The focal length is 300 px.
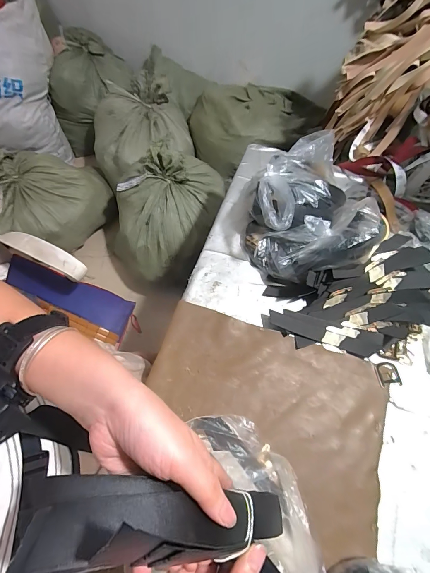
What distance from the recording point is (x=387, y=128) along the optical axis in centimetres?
83.0

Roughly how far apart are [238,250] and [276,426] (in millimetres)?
390

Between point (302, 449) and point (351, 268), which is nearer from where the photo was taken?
point (302, 449)

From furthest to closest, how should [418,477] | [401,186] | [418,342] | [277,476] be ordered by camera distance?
[401,186], [418,342], [418,477], [277,476]

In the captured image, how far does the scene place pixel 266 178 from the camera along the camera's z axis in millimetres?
637

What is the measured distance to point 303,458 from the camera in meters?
0.580

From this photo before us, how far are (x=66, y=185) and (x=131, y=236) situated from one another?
42.9cm

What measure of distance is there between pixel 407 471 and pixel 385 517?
0.289 ft

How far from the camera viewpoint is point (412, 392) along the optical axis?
0.629m

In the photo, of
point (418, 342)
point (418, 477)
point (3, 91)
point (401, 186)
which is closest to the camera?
point (418, 477)

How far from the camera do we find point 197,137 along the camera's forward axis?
1.448 meters

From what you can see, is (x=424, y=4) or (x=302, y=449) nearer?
(x=302, y=449)

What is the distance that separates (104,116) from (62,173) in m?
0.343

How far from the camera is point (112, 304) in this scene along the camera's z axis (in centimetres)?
95.7

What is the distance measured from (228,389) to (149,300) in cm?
88.3

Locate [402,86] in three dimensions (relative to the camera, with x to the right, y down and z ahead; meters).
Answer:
(0.483, -0.521, 0.793)

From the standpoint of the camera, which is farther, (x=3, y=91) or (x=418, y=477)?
(x=3, y=91)

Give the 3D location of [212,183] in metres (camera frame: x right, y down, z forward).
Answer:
(-0.011, -0.423, 1.225)

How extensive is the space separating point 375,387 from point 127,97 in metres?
1.434

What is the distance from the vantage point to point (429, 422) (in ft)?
2.010

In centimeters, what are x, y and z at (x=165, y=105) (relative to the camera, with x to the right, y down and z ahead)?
(-23.3, -84.1, 136.4)

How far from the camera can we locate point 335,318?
2.212 ft

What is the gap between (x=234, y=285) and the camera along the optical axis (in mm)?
704
